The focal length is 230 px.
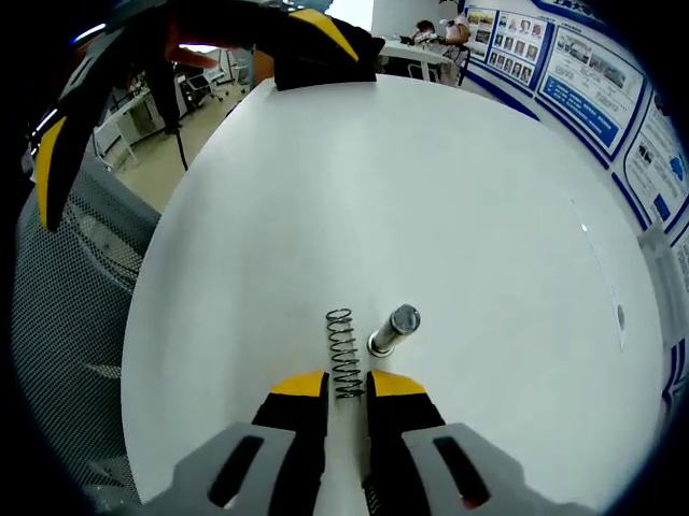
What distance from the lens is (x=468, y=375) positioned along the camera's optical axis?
121mm

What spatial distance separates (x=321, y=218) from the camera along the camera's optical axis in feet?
0.583

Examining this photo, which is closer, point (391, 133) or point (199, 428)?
point (199, 428)

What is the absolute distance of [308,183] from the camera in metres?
0.199

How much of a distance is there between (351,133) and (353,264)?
188mm

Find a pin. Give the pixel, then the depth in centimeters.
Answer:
(392, 332), 8.4 centimeters

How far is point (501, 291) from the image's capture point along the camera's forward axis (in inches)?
5.95

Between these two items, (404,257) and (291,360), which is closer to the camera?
(291,360)

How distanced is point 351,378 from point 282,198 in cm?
15.5

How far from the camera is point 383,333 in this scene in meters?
0.097

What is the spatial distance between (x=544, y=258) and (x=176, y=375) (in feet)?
1.111

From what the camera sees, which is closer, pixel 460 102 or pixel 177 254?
pixel 177 254

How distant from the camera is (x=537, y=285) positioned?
0.155 m

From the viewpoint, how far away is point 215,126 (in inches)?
72.03

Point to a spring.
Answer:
[345, 349]

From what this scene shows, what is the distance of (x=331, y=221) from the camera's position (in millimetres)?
177

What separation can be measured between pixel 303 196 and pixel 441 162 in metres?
0.164

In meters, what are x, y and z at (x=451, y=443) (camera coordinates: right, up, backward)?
(0.029, -0.050, -0.044)

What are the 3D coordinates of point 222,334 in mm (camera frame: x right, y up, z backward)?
(-84, -46, -129)
